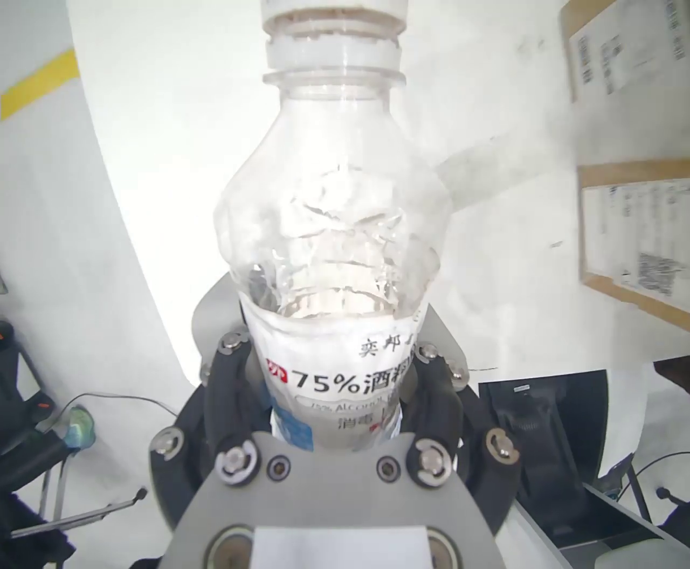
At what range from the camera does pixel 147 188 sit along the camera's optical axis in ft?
0.843

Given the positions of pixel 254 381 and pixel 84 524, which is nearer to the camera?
pixel 254 381

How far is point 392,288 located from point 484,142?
219 millimetres

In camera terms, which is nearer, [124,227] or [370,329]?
[370,329]

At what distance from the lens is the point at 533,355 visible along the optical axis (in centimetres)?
27.1

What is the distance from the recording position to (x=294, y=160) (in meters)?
0.067

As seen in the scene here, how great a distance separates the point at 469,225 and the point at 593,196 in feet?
0.326

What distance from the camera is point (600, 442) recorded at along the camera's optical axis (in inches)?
23.31

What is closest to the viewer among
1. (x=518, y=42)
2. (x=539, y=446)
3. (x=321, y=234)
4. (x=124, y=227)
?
(x=321, y=234)

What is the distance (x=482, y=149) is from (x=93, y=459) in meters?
2.273

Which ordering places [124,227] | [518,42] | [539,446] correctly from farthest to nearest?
1. [124,227]
2. [539,446]
3. [518,42]

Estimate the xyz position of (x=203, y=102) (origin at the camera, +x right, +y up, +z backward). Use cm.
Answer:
(-12.2, 17.0, -22.6)

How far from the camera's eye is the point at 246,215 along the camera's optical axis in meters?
0.072

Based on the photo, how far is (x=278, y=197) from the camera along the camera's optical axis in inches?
2.69

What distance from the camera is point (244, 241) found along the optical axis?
0.073m

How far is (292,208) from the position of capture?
0.068 meters

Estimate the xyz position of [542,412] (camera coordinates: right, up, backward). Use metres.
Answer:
(0.559, -0.340, -0.666)

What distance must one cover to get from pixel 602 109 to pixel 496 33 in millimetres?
101

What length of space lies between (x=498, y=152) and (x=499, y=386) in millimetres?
695

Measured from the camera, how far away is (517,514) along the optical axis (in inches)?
22.95

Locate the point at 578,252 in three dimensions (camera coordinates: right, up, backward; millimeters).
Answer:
(230, 33, -233)

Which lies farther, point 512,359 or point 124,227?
point 124,227

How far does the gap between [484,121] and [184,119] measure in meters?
0.270
